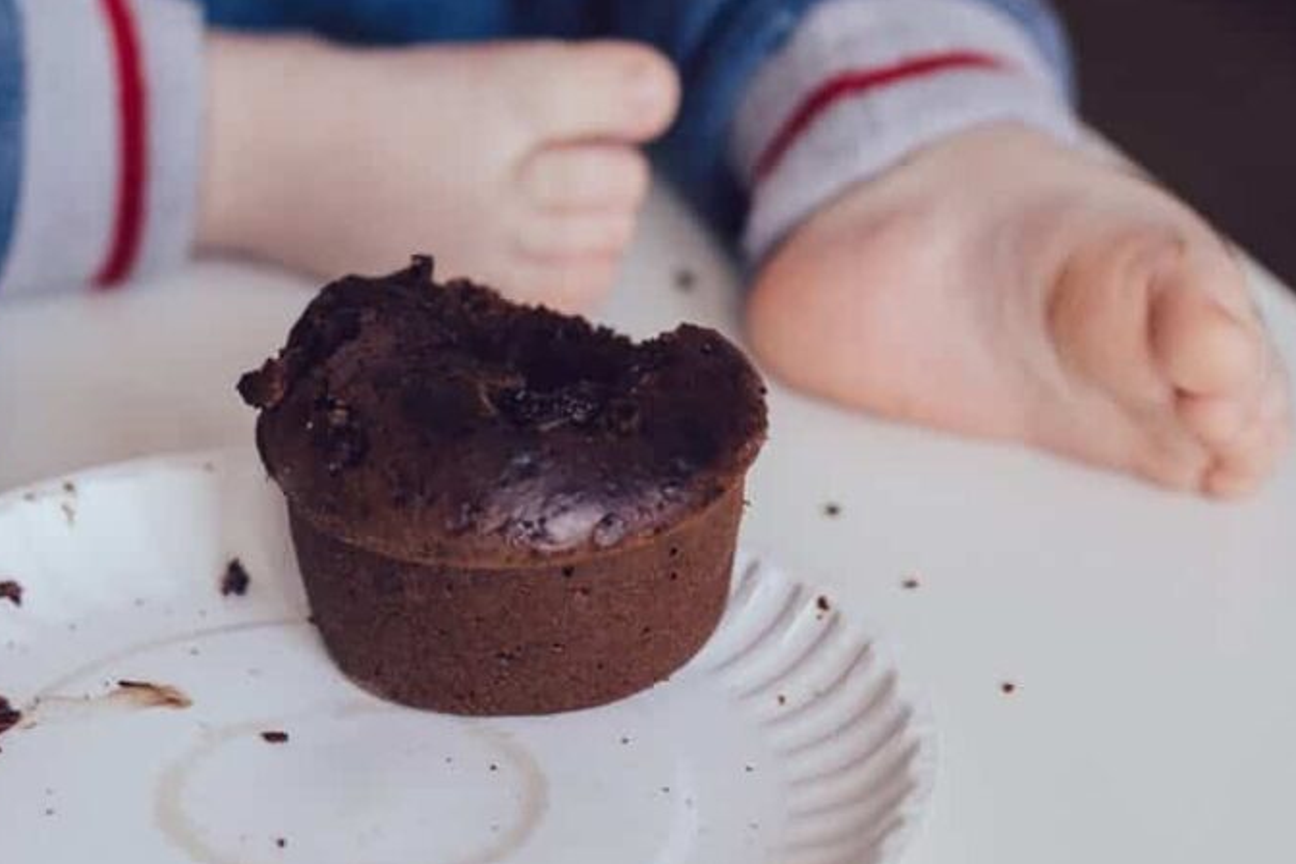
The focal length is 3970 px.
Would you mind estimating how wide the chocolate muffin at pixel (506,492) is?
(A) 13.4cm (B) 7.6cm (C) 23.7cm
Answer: B
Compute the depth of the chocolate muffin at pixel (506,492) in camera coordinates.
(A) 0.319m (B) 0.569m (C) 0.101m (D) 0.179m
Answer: B
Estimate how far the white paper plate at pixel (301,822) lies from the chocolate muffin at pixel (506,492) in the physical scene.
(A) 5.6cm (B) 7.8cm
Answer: A
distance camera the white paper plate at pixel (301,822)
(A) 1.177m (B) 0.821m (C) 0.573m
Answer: C
